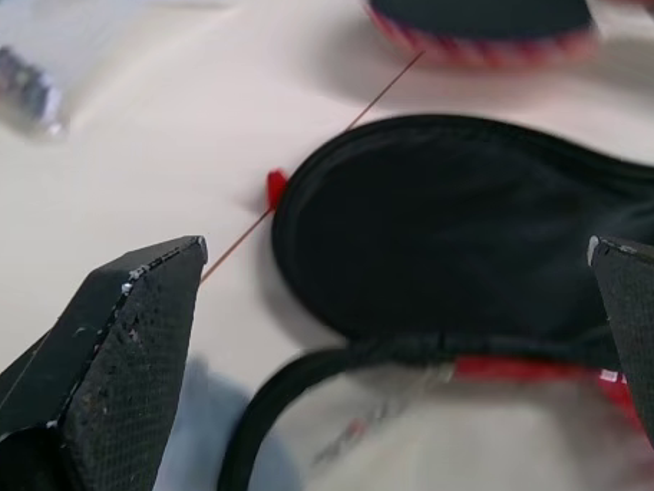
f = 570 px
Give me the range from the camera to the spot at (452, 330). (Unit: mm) 241 mm from the camera.
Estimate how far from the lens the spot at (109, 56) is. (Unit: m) Somewhere near 0.43 m.
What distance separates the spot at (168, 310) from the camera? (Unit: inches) About 3 in from the camera.
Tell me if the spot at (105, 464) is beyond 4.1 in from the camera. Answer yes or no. no
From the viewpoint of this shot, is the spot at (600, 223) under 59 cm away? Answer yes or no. yes
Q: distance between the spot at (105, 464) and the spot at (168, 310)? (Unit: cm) Looks like 2 cm.
